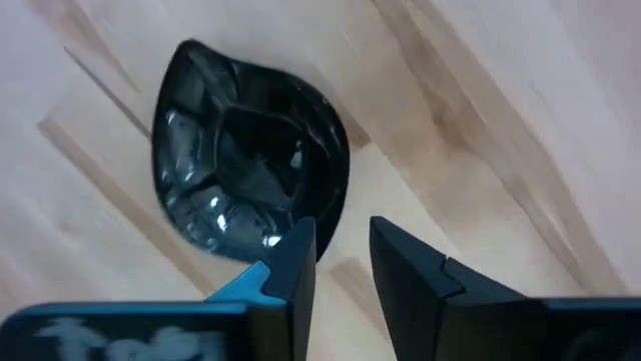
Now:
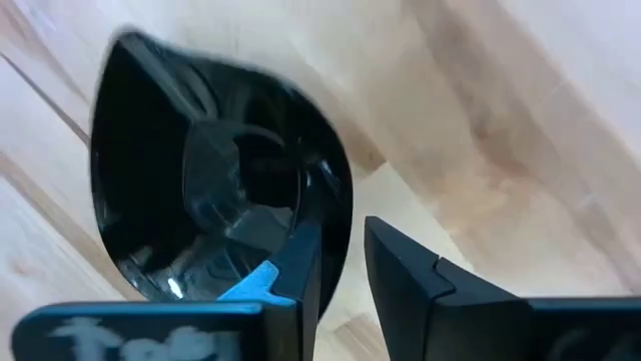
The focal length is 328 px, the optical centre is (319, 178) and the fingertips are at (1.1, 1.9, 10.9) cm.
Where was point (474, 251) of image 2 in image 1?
[435, 208]
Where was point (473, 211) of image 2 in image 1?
[433, 178]
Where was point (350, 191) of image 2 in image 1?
[347, 161]
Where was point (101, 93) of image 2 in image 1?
[163, 86]
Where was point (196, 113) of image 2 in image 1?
[229, 101]
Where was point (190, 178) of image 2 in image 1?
[220, 149]
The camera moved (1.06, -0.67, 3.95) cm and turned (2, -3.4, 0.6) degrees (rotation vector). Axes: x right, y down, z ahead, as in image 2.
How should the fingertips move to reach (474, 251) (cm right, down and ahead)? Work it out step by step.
Same point in image 1: (435, 208)
Lens distortion: small
Corrected for the turn = (435, 208) rotated by (-2, 3.4, -0.6) degrees = (458, 219)
Disparity in y = 219 - 251 = -32 px
Pixels from centre = 219 - 178 = 41 px
Depth = (focal length · move down - pixels from centre · move ahead) / disparity = (328 · (-0.67) - 41 · 3.95) / (-32) = (-219.76 - 161.95) / (-32) = -381.71 / (-32) = 11.9 cm
Right of the camera = (x - centre x) · depth / focal length = (474 - 319) · 11.9 / 328 = 5.6 cm
Down from the camera = (y - centre y) · depth / focal length = (251 - 178) · 11.9 / 328 = 2.6 cm
Offset = (right, down, depth) - fingertips = (5.6, 2.6, 11.9) - (1.1, 1.9, 10.9) = (4.5, 0.7, 1.0) cm
Between the fingers? maybe
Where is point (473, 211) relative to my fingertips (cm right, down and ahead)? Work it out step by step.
Same point in image 1: (433, 178)
Lens distortion: small
Corrected for the turn = (433, 178) rotated by (-2, 3.4, -0.6) degrees = (455, 188)
Disparity in y = 188 - 211 = -23 px
Pixels from centre = 188 - 178 = 10 px
Depth = (focal length · move down - pixels from centre · move ahead) / disparity = (328 · (-0.67) - 10 · 3.95) / (-23) = (-219.76 - 39.5) / (-23) = -259.26 / (-23) = 11.3 cm
Right of the camera = (x - centre x) · depth / focal length = (473 - 319) · 11.3 / 328 = 5.3 cm
Down from the camera = (y - centre y) · depth / focal length = (211 - 178) · 11.3 / 328 = 1.1 cm
Offset = (right, down, depth) - fingertips = (5.3, 1.1, 11.3) - (1.1, 1.9, 10.9) = (4.2, -0.8, 0.4) cm
Between the fingers? maybe
